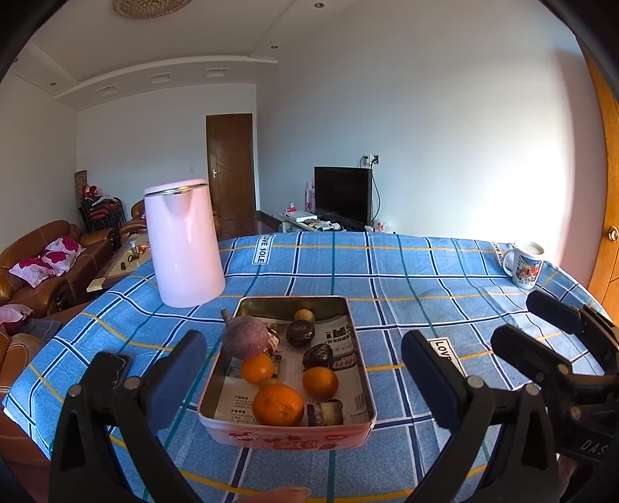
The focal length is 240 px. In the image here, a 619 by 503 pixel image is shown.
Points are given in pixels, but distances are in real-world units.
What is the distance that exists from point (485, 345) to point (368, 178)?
5.060ft

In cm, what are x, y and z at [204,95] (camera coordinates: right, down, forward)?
(-177.7, -303.9, 318.1)

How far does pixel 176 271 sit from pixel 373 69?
201.7 cm

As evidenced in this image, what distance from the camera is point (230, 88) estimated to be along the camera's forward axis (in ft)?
10.978

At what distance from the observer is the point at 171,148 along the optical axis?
10.790ft

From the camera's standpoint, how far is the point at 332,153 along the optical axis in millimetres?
2170

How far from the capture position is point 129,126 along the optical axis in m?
2.718

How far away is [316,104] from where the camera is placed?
217.7cm

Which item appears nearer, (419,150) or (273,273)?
(273,273)

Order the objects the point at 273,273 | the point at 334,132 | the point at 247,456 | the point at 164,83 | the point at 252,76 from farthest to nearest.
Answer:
1. the point at 252,76
2. the point at 164,83
3. the point at 334,132
4. the point at 273,273
5. the point at 247,456

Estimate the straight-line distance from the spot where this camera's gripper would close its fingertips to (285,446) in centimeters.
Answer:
12.8

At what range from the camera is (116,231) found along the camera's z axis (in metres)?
2.670

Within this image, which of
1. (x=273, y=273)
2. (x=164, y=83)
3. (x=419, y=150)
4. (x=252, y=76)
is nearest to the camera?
(x=273, y=273)

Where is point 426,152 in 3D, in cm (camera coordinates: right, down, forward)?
(80.5, -73.4, 126.7)

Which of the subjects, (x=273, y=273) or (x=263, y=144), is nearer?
(x=273, y=273)

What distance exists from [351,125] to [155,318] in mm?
2102

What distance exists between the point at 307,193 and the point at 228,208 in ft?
7.416

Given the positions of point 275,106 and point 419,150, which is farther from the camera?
point 275,106

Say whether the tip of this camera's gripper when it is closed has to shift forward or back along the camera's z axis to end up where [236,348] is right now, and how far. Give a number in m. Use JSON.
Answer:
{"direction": "forward", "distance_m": 0.085}

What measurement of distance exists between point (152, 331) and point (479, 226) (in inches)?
59.61

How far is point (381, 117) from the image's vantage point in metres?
1.493

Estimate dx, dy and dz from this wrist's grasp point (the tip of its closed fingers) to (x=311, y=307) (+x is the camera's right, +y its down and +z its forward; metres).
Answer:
(0.013, 0.026, 0.203)

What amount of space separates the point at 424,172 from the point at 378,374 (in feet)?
4.899

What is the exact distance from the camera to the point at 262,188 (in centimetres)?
418.6

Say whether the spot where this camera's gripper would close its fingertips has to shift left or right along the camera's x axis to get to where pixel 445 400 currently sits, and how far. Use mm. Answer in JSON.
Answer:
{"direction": "right", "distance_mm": 51}

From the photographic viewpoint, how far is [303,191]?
2860 mm

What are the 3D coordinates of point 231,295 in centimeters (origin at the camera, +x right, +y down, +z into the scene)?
(-13.2, 5.7, 42.4)
